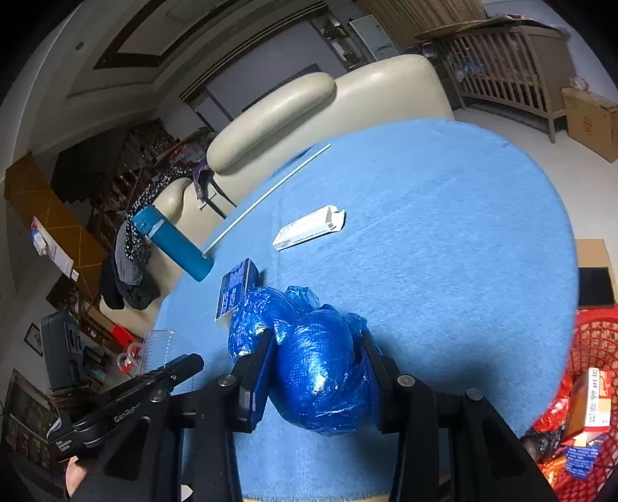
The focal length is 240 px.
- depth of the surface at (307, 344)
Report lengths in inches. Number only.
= 3.7
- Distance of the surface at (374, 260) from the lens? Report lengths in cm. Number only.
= 25.2
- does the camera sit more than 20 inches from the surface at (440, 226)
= No.
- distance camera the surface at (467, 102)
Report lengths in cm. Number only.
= 157.6
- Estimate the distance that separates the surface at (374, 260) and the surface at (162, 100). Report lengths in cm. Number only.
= 501.1
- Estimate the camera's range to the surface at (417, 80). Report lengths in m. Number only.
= 0.518
